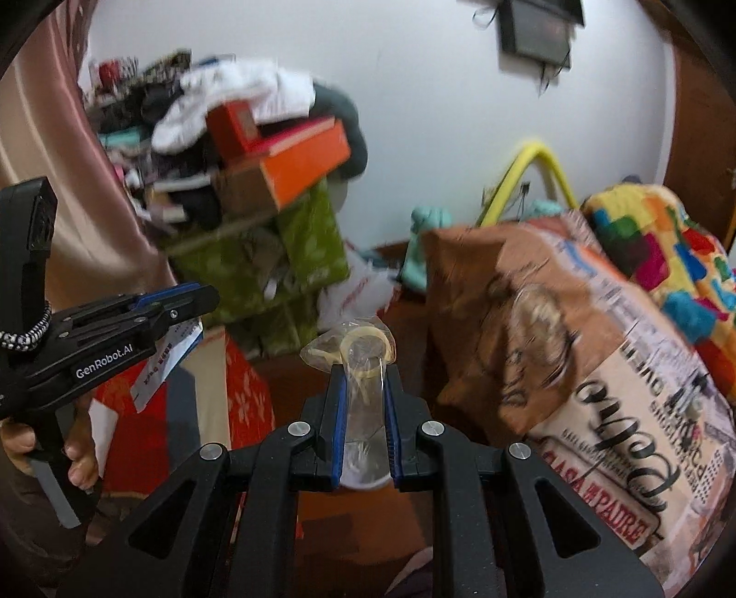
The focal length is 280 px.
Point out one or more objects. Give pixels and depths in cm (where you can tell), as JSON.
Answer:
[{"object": "white round container", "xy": [364, 480]}, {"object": "newspaper-print sheet", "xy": [602, 371]}, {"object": "tube", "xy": [366, 414], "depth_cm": 12.1}, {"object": "crumpled clear plastic wrapper", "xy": [352, 349]}]

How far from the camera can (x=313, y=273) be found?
0.686m

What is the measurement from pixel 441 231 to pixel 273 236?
37.1 cm

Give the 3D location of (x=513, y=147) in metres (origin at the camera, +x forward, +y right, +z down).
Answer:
(1.018, 0.711, -0.719)

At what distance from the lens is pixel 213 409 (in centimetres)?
51.0

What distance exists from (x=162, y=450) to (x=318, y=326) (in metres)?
0.723

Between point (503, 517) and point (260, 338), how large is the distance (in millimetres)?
961

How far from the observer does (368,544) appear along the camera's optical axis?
1.741ft

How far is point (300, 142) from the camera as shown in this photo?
0.454 m

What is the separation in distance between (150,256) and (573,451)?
0.852 meters

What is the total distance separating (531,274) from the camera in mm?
415

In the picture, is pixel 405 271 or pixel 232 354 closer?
pixel 232 354

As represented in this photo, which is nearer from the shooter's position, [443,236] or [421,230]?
[443,236]

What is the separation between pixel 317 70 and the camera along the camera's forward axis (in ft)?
2.284

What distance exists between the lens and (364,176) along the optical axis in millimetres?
1016

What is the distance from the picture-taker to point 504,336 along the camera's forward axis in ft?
1.294

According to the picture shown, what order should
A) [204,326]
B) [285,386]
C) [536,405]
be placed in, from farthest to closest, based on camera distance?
1. [285,386]
2. [204,326]
3. [536,405]

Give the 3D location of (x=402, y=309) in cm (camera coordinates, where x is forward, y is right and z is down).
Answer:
(107.7, 16.7, 1.9)
